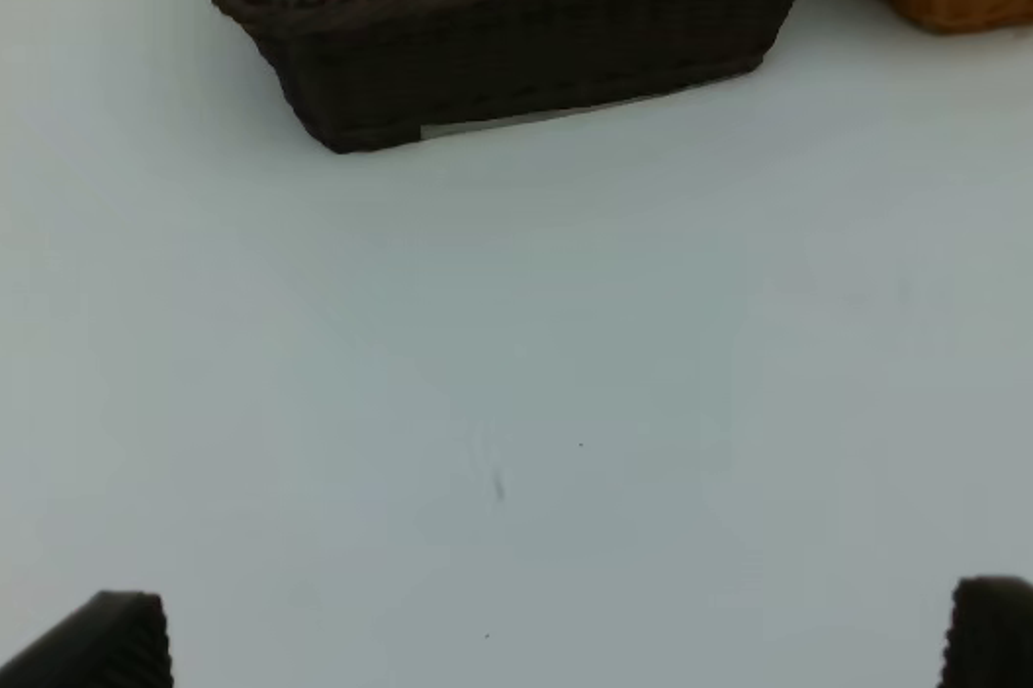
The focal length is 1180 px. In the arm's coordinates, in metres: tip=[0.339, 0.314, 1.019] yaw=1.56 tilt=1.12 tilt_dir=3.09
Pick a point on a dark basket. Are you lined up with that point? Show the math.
Dark basket: pixel (531, 42)
Where the gripper would land, going straight down: below the picture
Gap right in the picture ≈ 0.021 m
Gap up in the picture ≈ 0.394 m
Picture right, in the arm's axes = (cos(yaw), sin(yaw)) = (cos(1.56), sin(1.56)) = (0.011, 1.000)
Picture up, in the arm's axes = (-sin(yaw), cos(yaw)) = (-1.000, 0.011)
Move = gap right · picture right + gap up · picture up = 0.021 · (0.011, 1.000) + 0.394 · (-1.000, 0.011) = (-0.394, 0.025) m
New position = tip + move = (0.339, 0.314) + (-0.394, 0.025) = (-0.055, 0.339) m
Distance to move = √((-0.394)² + 0.025²) = 0.395 m
Lined up (within 0.02 m)? 0.395 ≥ 0.02, so no
